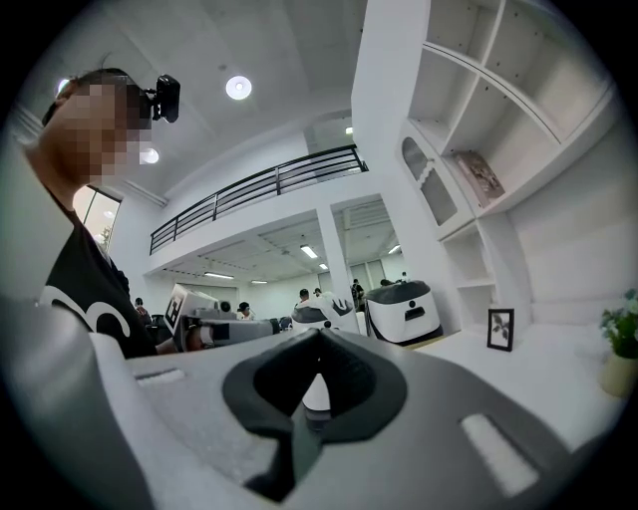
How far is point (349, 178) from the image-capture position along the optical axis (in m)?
2.210

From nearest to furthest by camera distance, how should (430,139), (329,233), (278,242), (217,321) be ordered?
(217,321), (430,139), (329,233), (278,242)

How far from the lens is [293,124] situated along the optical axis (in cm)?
292.3

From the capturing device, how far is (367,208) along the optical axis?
2802 mm

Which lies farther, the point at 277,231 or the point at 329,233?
the point at 277,231

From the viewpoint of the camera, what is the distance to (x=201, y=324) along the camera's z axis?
0.513ft

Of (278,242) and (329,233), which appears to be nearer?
(329,233)

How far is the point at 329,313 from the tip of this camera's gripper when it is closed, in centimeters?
102.8

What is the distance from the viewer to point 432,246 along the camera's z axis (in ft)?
3.701

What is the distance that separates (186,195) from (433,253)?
579.7cm

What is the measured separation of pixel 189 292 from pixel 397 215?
2.008 metres

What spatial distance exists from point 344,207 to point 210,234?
8.643 ft

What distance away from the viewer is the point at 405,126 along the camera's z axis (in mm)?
619

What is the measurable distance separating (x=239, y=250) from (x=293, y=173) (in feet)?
7.668

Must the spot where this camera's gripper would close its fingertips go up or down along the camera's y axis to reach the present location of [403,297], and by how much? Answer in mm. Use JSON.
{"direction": "down", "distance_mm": 273}

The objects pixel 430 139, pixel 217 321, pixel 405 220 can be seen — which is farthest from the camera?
pixel 405 220

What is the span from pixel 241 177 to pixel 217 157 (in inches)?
45.18

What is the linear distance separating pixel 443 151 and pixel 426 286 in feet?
3.247

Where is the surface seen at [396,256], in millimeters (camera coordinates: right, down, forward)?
(2883, 91, 5231)

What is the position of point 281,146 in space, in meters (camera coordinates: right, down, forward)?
(-0.922, -2.650, 3.183)

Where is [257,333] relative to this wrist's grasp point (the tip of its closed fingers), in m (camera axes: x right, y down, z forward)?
(-0.062, 0.036, 0.044)

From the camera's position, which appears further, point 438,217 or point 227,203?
point 227,203

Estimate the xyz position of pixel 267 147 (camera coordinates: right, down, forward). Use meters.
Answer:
(-1.317, -2.730, 3.267)

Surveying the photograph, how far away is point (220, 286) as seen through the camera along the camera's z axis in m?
5.599

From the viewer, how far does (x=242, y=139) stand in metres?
2.978

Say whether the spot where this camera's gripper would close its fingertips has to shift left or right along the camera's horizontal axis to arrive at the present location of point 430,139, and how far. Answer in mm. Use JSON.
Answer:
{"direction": "right", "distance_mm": 550}

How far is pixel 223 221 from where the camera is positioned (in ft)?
8.567
